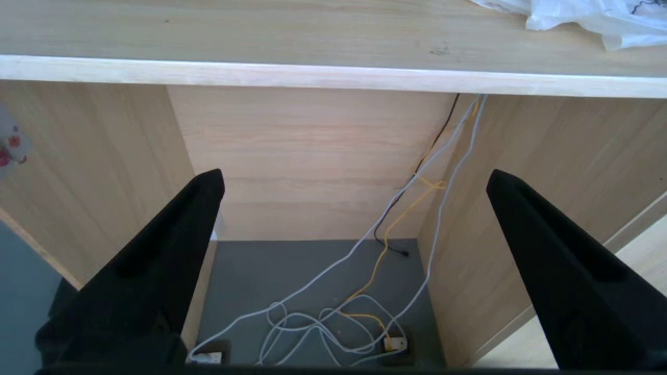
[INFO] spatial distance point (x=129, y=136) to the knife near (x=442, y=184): No knife in this image
